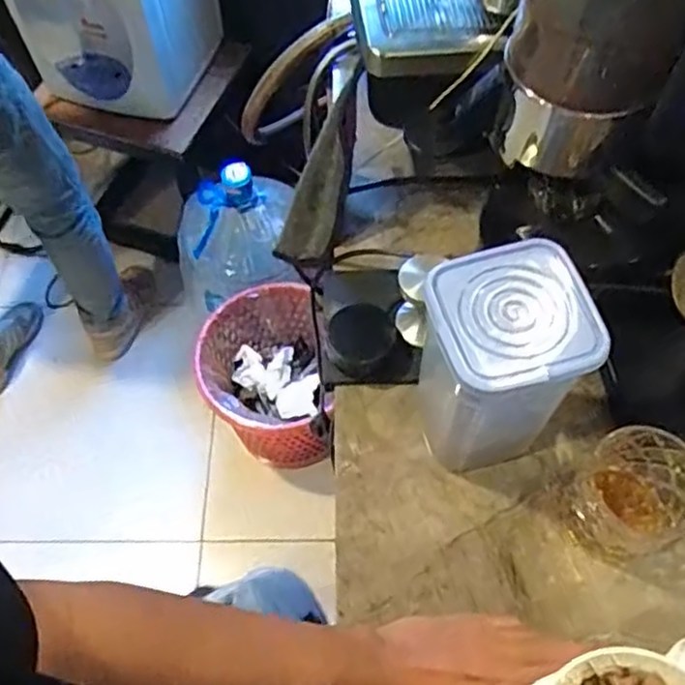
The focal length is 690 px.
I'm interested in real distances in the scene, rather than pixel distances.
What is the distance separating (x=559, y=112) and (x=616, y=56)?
5.8 cm

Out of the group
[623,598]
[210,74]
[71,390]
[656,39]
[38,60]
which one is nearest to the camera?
[656,39]

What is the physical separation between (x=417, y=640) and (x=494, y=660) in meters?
0.056

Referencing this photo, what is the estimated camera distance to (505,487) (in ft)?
1.970

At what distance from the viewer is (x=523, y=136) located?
0.575 m

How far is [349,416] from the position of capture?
2.083 ft

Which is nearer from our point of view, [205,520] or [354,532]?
[354,532]

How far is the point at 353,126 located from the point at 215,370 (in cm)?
78.7

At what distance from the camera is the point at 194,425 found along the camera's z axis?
1687 millimetres

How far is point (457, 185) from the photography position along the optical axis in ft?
2.491

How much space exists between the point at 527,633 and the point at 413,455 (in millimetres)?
174

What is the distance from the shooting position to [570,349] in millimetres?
448

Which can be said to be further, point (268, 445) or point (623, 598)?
point (268, 445)

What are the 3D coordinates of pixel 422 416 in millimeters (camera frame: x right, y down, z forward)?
(72, 67, 629)

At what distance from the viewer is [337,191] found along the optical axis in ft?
2.330

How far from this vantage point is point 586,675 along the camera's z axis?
1.212 feet

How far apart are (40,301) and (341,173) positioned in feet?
4.278

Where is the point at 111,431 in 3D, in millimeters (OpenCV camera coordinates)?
(-573, 220, 1724)

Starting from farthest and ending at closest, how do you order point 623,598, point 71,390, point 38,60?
point 71,390 → point 38,60 → point 623,598

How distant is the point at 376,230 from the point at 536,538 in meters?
0.348

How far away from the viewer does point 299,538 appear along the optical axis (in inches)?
60.58

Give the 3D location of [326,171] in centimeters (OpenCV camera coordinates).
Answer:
(-1.6, -17.0, 69.1)

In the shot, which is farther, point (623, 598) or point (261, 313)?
point (261, 313)
